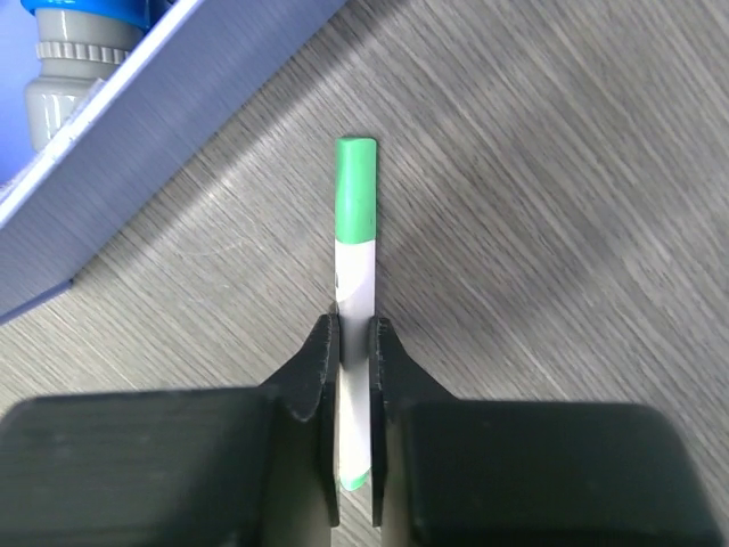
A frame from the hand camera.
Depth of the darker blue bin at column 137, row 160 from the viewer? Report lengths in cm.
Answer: 10.2 cm or so.
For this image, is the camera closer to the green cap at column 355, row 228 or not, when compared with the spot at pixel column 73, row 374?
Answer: Yes.
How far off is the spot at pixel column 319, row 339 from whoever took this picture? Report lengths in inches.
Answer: I'd say 4.7 in.
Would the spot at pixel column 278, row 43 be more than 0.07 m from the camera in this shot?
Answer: Yes.
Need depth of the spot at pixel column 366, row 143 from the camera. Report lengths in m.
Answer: 0.129 m or so.
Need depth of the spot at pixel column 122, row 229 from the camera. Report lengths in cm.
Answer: About 14.9 cm.
